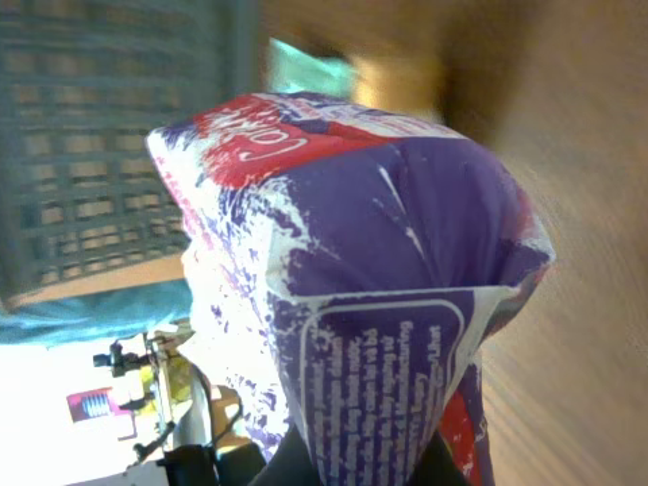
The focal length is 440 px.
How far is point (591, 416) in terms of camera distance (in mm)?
187

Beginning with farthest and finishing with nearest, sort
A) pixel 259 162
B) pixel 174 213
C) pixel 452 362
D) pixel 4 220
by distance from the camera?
pixel 174 213, pixel 4 220, pixel 259 162, pixel 452 362

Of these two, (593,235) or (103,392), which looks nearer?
(593,235)

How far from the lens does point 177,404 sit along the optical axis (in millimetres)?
2294

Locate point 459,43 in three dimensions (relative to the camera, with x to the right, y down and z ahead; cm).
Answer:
(7.2, -10.6, 22.6)

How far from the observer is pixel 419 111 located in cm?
24.0

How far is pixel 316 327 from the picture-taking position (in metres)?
0.060

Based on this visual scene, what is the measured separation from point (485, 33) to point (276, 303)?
20.4 cm

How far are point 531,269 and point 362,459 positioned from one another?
4.1 centimetres

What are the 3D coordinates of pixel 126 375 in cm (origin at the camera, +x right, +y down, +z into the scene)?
(-95.9, 64.9, 222.1)

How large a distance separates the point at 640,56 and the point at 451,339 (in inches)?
6.04

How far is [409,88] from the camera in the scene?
0.765 ft

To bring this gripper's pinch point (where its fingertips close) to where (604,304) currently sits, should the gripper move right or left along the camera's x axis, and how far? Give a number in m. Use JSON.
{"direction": "right", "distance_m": 0.110}

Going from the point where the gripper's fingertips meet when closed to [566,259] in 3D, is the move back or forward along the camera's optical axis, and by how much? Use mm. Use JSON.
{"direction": "forward", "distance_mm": 93}

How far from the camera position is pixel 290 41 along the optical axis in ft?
1.359

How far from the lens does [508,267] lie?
7.1 centimetres

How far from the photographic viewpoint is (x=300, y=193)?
0.230ft

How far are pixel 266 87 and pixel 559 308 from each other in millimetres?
389

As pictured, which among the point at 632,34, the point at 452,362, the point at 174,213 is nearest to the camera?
the point at 452,362

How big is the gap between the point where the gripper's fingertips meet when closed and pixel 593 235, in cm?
13.7

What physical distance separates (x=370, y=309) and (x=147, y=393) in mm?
2501

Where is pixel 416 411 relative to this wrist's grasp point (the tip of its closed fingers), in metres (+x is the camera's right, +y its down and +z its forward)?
(0.005, -0.010, -0.033)

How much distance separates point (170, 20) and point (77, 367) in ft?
7.683

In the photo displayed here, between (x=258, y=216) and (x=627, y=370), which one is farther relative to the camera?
(x=627, y=370)

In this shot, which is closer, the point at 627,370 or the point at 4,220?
the point at 627,370

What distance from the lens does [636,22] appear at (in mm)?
148

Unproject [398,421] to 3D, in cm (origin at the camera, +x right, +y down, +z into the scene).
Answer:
(1.1, 2.5, 6.1)
